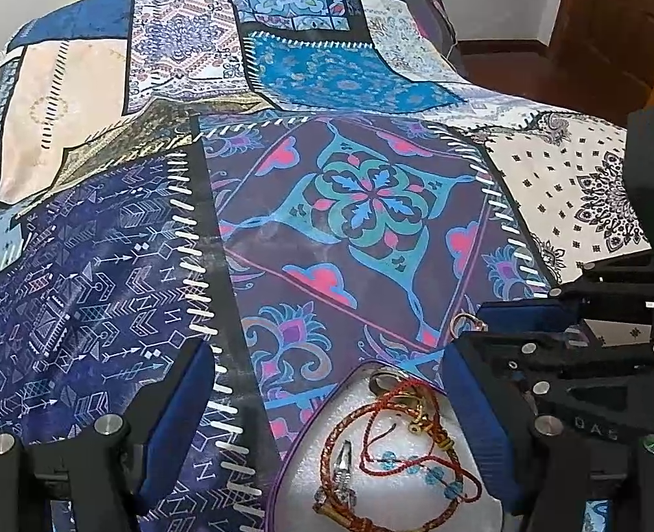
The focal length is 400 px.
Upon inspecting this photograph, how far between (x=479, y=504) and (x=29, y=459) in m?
0.150

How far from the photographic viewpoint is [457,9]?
1.489 m

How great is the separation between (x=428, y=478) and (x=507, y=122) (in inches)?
13.87

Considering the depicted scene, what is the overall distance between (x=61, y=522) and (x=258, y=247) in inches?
7.55

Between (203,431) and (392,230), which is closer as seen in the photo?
(203,431)

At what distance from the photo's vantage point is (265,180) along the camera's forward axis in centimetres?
23.9

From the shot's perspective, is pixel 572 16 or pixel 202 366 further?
pixel 572 16

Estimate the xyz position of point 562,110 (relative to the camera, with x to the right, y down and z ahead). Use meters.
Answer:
(0.268, -0.172, 0.370)

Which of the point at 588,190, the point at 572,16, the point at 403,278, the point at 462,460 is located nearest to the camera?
the point at 462,460

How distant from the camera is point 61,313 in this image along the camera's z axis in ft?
0.602

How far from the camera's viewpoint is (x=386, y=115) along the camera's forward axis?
1.031 ft

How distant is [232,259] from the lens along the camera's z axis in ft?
0.703

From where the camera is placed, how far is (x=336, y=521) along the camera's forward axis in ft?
0.387

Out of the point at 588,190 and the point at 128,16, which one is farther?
the point at 128,16

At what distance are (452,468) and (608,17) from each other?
2.120 m

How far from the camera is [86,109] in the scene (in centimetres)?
41.1

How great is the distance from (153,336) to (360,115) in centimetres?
23.0

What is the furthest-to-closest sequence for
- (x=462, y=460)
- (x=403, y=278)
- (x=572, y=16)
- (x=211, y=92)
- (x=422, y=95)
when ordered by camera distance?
(x=572, y=16), (x=422, y=95), (x=211, y=92), (x=403, y=278), (x=462, y=460)

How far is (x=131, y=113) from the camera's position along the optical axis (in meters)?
0.411

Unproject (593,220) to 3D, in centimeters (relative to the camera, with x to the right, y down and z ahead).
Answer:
(20.7, -3.3, 25.9)

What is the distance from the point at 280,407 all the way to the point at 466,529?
0.098 metres

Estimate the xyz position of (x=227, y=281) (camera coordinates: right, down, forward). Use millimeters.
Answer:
(-53, 8, 208)

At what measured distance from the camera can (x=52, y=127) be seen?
37.9 cm
